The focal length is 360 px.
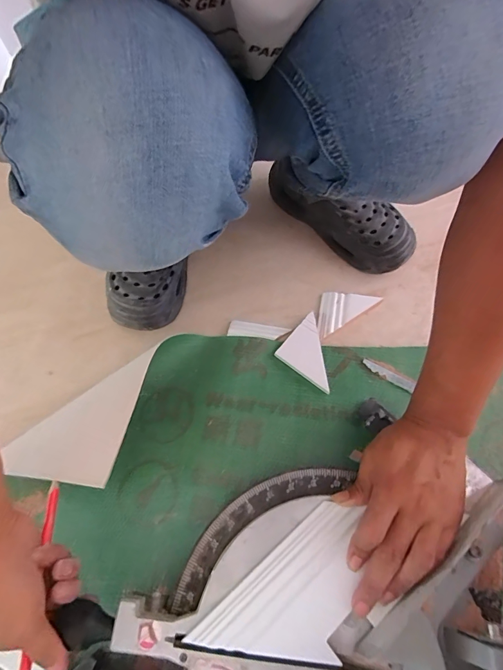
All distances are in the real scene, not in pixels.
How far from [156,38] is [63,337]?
1.649 ft

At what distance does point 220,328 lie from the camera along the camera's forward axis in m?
0.56

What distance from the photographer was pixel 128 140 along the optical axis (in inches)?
6.66

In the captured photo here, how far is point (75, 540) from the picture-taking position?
428 millimetres

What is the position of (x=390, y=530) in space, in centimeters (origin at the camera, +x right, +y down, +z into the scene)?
(12.1, 17.0, 31.2)

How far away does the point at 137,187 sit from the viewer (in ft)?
0.59

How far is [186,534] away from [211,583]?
0.10 meters

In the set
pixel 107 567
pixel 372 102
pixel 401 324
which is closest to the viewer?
pixel 372 102

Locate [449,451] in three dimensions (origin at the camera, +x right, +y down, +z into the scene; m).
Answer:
(0.189, 0.111, 0.343)

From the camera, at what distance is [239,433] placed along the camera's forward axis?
476 millimetres

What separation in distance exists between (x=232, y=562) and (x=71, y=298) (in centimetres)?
48.0

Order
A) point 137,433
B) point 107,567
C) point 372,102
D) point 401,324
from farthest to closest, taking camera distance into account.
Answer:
point 401,324, point 137,433, point 107,567, point 372,102

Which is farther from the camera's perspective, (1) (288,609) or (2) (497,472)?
(2) (497,472)

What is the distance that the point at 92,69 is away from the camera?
0.16m

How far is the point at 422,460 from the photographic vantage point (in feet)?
1.09

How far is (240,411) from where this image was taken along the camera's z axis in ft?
1.60

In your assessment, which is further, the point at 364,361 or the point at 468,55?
the point at 364,361

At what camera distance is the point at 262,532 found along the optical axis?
1.176 ft

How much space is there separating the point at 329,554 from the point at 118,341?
410 mm

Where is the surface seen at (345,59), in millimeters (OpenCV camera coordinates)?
(52, -154, 201)

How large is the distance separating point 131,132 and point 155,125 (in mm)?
12

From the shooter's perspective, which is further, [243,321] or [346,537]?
[243,321]

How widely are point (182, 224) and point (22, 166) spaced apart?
0.294 feet
